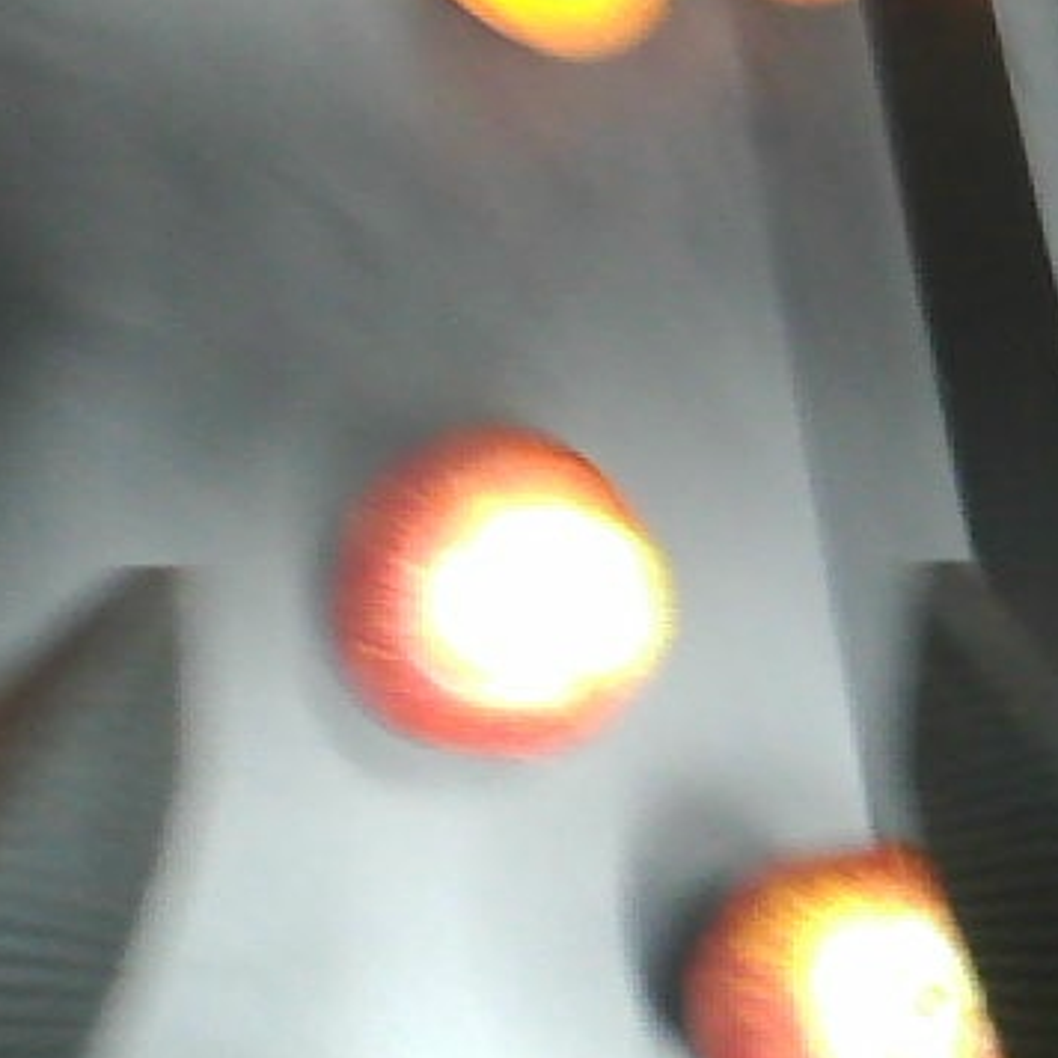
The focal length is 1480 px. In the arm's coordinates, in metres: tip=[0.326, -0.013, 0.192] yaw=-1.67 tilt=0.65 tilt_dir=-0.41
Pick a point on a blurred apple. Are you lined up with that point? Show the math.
Blurred apple: pixel (500, 589)
Where the gripper would land if lowered straight down: (286, 683)
Offset right in the image ≈ 0.039 m
Offset up in the image ≈ 0.020 m
Image right, in the arm's axes = (cos(yaw), sin(yaw)) = (cos(-1.67), sin(-1.67)) = (-0.099, -0.995)
Image up, in the arm's axes = (-sin(yaw), cos(yaw)) = (0.995, -0.099)
Move = offset right × image right + offset up × image up = 0.039 × (-0.099, -0.995) + 0.020 × (0.995, -0.099) = (0.016, -0.041) m
New position = tip + move = (0.326, -0.013) + (0.016, -0.041) = (0.342, -0.054) m
Distance to move = √(0.016² + (-0.041)²) = 0.044 m
Lined up (within 0.02 m)? 0.044 ≥ 0.02, so no
